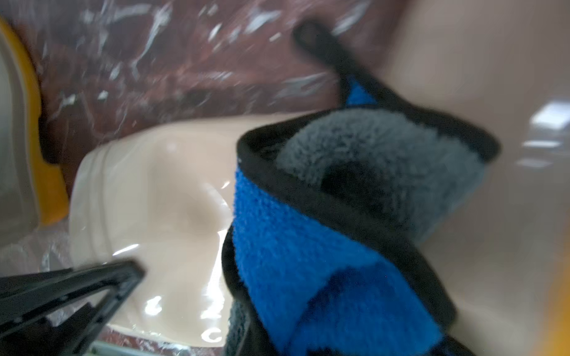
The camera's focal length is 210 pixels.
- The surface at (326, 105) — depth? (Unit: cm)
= 15.0
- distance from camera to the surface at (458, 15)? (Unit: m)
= 0.120
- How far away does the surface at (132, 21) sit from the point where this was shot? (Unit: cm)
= 18.5
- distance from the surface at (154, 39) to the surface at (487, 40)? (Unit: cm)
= 24.1
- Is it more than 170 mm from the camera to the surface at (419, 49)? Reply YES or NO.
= NO
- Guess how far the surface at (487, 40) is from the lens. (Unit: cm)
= 11.9
